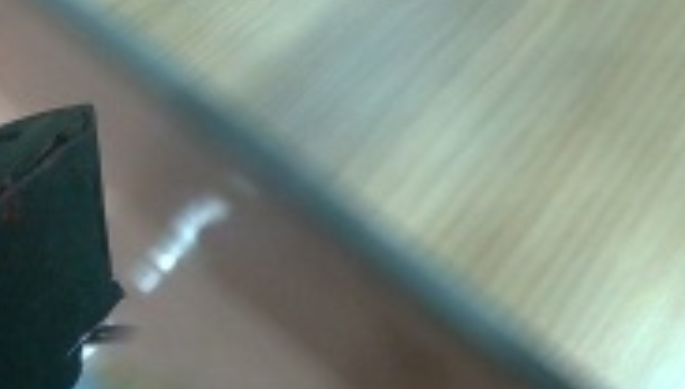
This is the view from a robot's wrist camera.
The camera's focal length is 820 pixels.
[INFO] camera depth of the point at [612, 151]: 241 mm.
[INFO] the point at [121, 132] z-depth: 183 mm.
[INFO] the point at [222, 263] to the point at [353, 357] dist: 40 mm.
[INFO] nearer item, the point at [35, 207] vs the point at [525, 43]: The point at [35, 207].
[INFO] the point at [222, 263] range from camera: 206 mm.
[INFO] camera range to the point at [353, 357]: 197 mm.
[INFO] lens-to-point at [466, 61] distance: 253 mm.
